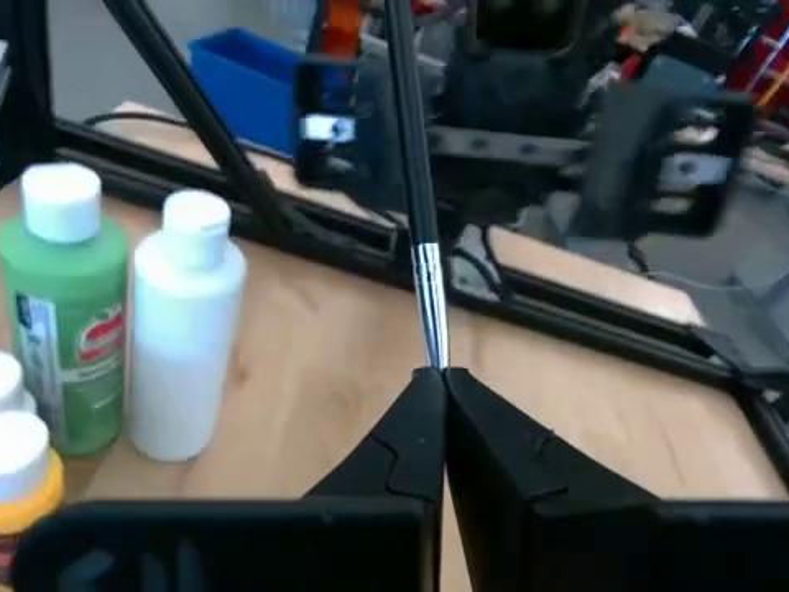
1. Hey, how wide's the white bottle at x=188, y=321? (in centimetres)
5 cm
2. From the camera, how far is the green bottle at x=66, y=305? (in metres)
0.22 m
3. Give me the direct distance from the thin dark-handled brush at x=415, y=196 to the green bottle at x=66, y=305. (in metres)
0.18 m
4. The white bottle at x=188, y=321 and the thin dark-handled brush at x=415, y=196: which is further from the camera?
the white bottle
